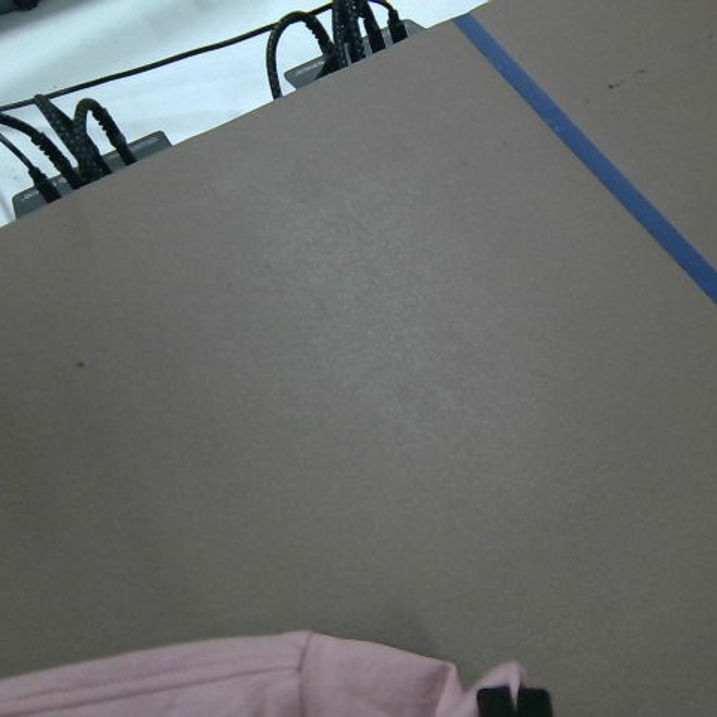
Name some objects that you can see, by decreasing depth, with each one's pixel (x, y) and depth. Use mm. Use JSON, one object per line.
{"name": "black cable", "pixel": [398, 32], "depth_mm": 381}
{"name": "black cable", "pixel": [375, 38], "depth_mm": 367}
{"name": "black cable", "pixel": [338, 21], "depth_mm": 356}
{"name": "black cable", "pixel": [91, 166], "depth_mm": 317}

